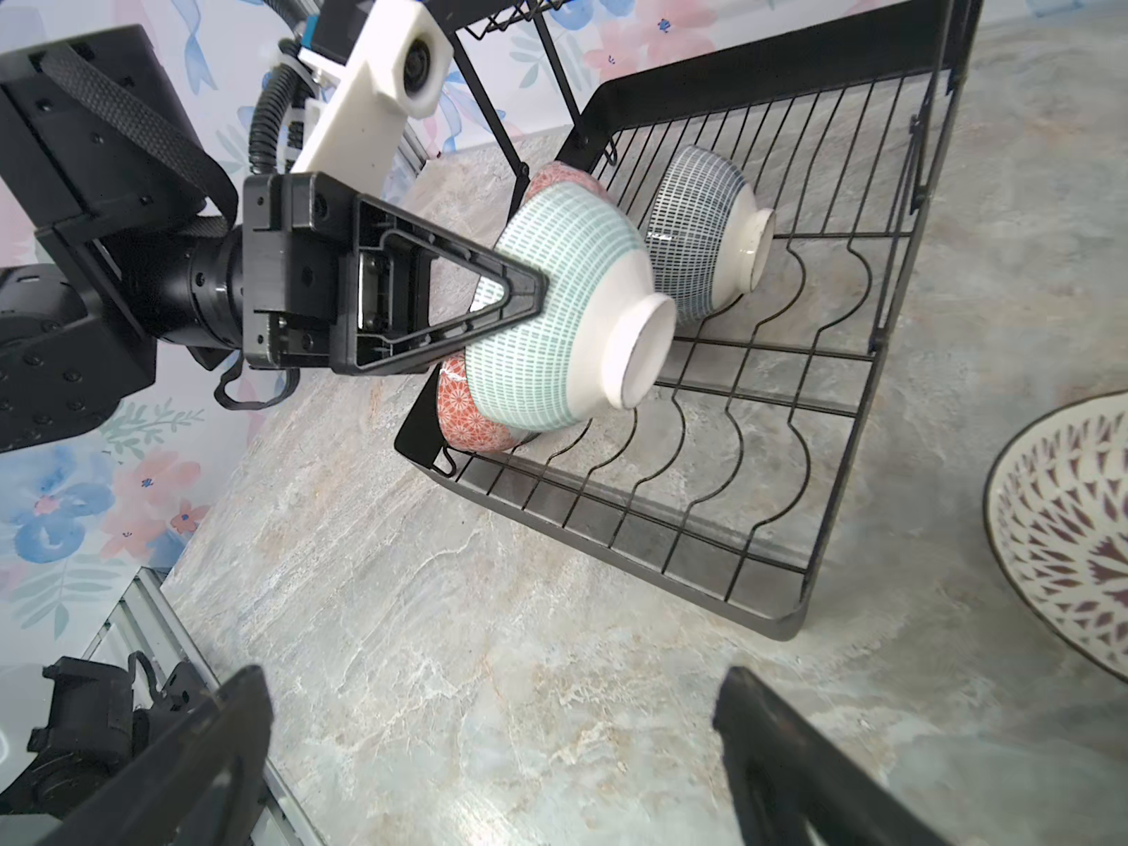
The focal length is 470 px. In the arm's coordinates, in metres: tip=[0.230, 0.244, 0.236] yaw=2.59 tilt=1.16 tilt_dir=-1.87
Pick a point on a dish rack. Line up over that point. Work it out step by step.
Dish rack: at (694, 488)
Spot straight below the gripper: (709, 760)
Gap right in the picture ≈ 0.026 m, ignoring height (the point only appears left of the landing spot because of the viewpoint)
Gap up in the picture ≈ 0.141 m
Picture right, in the arm's axes = (cos(yaw), sin(yaw)) = (cos(2.59), sin(2.59)) = (-0.852, 0.524)
Picture up, in the arm's axes = (-sin(yaw), cos(yaw)) = (-0.524, -0.852)
Move = gap right × picture right + gap up × picture up = 0.026 × (-0.852, 0.524) + 0.141 × (-0.524, -0.852) = (-0.096, -0.107) m
Goal = tip + move = (0.230, 0.244) + (-0.096, -0.107) = (0.134, 0.137) m
Length of the move = √((-0.096)² + (-0.107)²) = 0.144 m
Lined up before moving (within 0.02 m)? 0.144 ≥ 0.02, so no
